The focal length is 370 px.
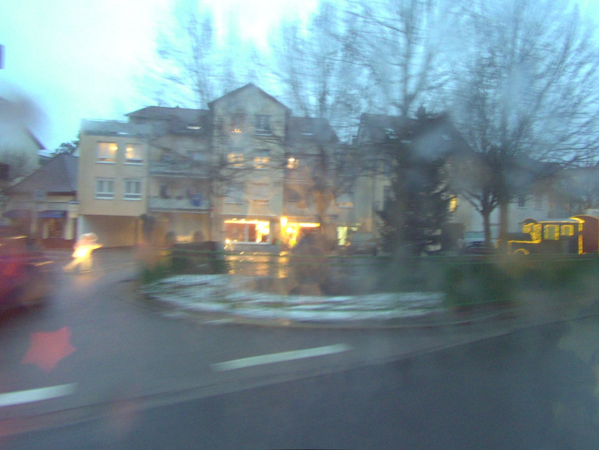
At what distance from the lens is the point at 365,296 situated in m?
7.36

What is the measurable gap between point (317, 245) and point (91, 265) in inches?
314

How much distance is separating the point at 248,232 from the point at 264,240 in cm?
152

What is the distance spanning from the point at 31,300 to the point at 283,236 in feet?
80.6

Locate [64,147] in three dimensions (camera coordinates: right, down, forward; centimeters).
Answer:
(-1796, -566, 2880)

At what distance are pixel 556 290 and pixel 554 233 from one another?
10.7 metres

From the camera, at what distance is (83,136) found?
29356mm

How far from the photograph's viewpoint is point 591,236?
16995 millimetres

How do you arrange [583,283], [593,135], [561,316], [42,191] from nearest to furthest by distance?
1. [561,316]
2. [583,283]
3. [593,135]
4. [42,191]

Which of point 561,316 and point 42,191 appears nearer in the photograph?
point 561,316

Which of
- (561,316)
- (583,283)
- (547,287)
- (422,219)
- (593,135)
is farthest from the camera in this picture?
(422,219)

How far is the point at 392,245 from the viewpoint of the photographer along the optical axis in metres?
10.6

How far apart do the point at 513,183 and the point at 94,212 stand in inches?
1133

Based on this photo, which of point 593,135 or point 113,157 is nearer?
point 593,135

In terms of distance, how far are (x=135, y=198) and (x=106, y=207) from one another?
2.28 meters

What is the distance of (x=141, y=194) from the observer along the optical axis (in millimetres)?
29683

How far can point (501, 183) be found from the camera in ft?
42.9

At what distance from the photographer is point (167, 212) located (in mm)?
30971

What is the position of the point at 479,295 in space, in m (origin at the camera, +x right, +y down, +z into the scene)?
(3.33, 1.25, 6.71)

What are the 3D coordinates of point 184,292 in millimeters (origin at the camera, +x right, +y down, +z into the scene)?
(-2308, 1306, 7470)

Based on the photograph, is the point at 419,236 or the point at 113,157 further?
the point at 113,157

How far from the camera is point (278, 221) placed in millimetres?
30127

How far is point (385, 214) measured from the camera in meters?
18.9
